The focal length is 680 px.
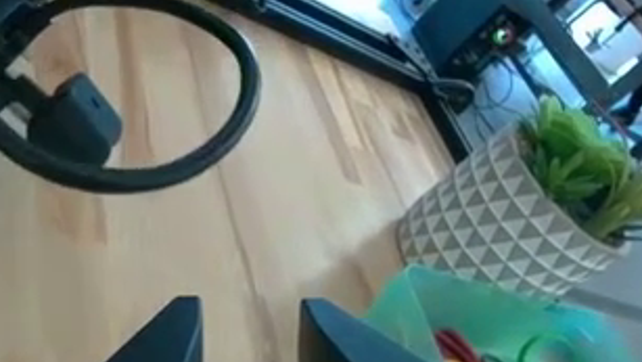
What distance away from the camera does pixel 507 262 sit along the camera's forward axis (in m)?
0.530

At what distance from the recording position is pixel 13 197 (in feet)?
1.154

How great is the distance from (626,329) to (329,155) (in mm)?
2822

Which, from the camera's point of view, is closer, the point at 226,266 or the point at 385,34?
the point at 226,266

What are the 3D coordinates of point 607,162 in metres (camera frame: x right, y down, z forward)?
(0.200, -0.012, 0.529)

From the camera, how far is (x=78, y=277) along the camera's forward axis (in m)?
0.347

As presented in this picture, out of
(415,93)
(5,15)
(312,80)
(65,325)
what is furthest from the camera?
(415,93)

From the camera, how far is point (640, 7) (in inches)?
138.98

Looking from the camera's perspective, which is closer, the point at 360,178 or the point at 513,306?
the point at 513,306

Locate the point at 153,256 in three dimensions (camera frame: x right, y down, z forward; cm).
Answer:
(-10.0, 4.5, 39.5)

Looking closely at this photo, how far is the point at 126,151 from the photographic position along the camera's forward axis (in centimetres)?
44.1

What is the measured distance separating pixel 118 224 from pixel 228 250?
8.2cm

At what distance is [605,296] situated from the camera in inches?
124.68

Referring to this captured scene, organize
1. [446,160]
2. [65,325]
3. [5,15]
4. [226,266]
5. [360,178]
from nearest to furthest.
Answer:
[5,15]
[65,325]
[226,266]
[360,178]
[446,160]

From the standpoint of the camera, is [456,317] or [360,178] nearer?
[456,317]

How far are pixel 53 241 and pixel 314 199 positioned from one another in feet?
0.805

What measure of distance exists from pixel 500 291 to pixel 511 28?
3338 mm

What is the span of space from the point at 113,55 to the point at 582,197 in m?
0.356

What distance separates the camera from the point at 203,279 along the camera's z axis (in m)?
0.411

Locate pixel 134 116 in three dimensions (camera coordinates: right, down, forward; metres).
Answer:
(-0.131, -0.046, 0.470)

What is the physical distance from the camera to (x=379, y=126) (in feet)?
2.394

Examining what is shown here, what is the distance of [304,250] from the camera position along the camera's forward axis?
19.67 inches

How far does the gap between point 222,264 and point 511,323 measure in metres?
0.249
